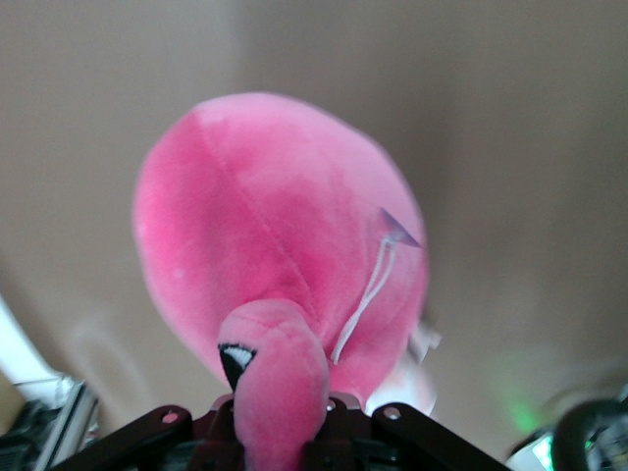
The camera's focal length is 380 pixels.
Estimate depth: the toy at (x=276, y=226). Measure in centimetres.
That's 14.4 centimetres.
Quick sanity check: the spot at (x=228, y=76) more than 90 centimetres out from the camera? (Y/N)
N.
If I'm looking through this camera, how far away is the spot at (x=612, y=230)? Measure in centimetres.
Depth: 63.6 centimetres.
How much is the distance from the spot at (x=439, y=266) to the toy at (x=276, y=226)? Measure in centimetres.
About 52.6 centimetres apart.
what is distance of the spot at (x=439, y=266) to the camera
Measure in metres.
That's 0.621 metres.
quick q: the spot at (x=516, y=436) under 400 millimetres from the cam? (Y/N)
N.
